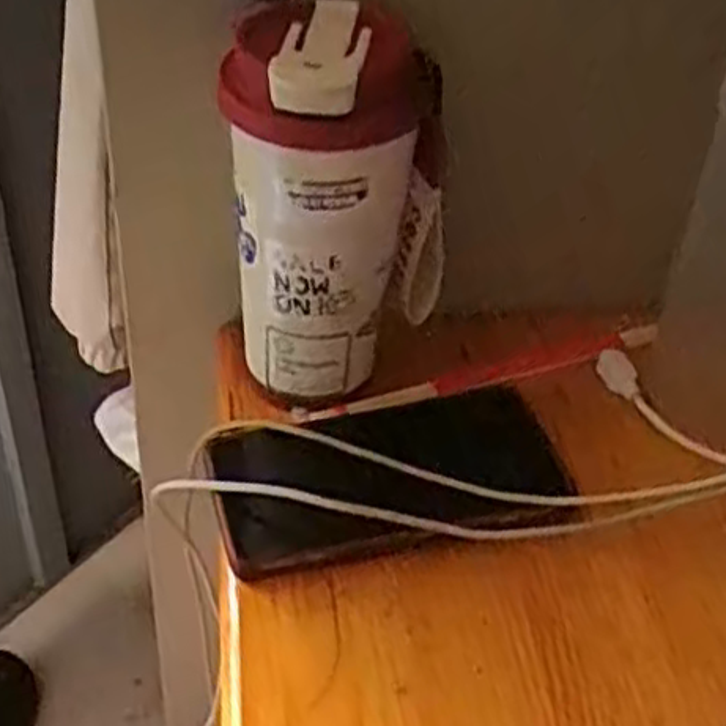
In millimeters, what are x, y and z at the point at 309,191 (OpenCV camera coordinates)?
(-22, -72, 427)

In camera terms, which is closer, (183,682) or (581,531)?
(581,531)

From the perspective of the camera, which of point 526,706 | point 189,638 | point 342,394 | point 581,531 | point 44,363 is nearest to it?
point 526,706

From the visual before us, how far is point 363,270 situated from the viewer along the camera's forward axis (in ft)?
1.522

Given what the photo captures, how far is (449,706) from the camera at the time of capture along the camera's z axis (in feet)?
1.346

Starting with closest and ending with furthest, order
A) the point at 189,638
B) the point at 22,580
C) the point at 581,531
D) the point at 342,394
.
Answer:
the point at 581,531 < the point at 342,394 < the point at 22,580 < the point at 189,638

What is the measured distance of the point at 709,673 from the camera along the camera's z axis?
0.432 m

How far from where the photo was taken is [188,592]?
129.8 cm

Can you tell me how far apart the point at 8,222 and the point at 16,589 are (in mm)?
529

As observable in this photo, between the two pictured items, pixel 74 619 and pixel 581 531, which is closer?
pixel 581 531

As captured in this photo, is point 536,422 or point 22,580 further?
point 22,580

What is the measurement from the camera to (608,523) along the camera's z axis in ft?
1.544

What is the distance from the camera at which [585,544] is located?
18.30 inches

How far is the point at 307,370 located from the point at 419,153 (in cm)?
12.7

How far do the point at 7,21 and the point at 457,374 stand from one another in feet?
0.919

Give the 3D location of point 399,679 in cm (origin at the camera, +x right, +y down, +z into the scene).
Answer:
(1.5, 12.8, 41.7)

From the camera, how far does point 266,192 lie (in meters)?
0.437

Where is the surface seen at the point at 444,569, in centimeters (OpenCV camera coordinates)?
(3.6, 9.0, 45.1)

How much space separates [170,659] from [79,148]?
0.780 metres

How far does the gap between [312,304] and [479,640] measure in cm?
16.5

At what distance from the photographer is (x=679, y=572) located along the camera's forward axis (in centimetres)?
45.9

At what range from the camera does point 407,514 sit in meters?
0.464
